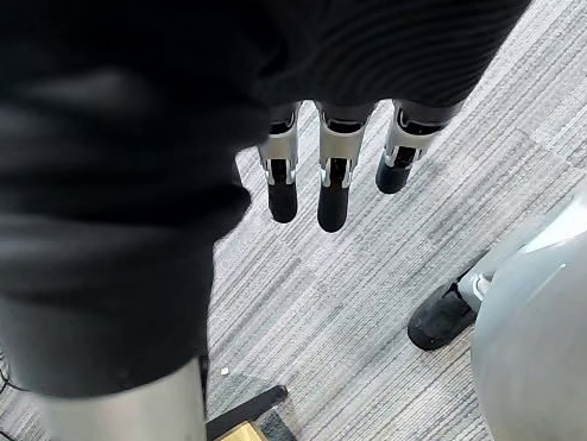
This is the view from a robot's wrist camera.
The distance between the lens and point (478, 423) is 45cm.
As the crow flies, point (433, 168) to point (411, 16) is 50cm.
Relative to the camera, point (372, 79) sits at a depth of 8cm.
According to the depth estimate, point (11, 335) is 5cm from the camera.
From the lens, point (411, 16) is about 6cm away.
